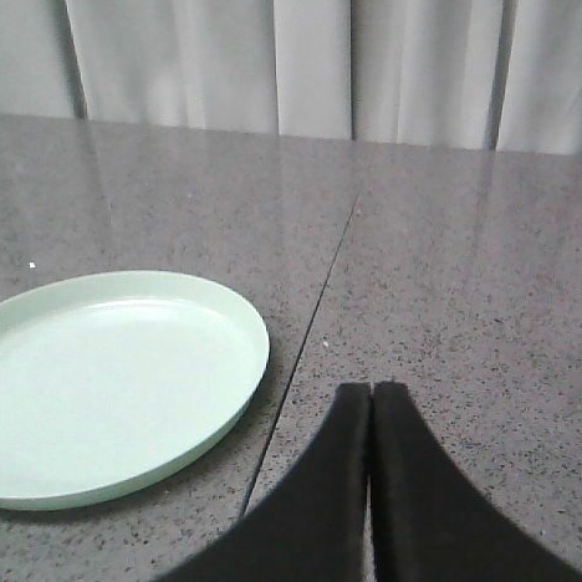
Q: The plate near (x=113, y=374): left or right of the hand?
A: Left.
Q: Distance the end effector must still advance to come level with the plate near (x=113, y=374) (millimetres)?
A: 211 millimetres.
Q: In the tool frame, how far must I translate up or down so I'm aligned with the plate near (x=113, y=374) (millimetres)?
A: Down by 112 millimetres.
